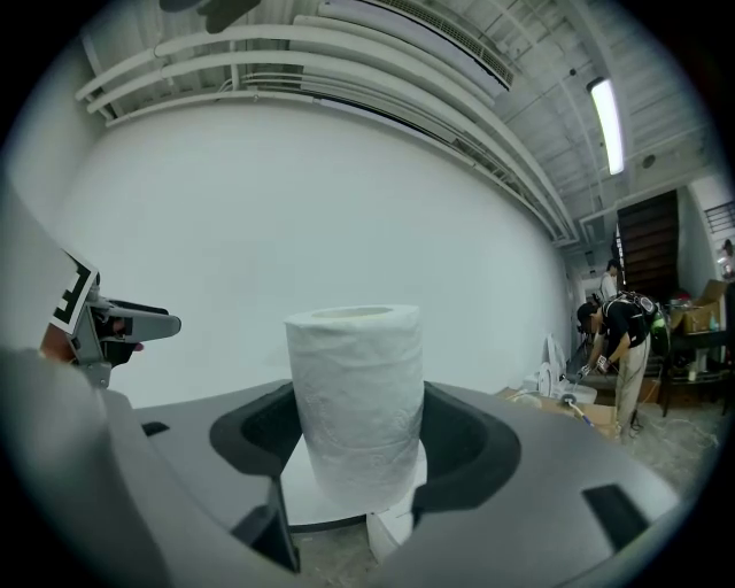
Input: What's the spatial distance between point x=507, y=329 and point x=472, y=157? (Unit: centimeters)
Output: 148.1
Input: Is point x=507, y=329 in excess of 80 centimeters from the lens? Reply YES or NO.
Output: YES
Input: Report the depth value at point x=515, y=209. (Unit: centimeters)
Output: 152.1
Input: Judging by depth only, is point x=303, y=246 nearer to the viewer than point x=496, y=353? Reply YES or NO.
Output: YES
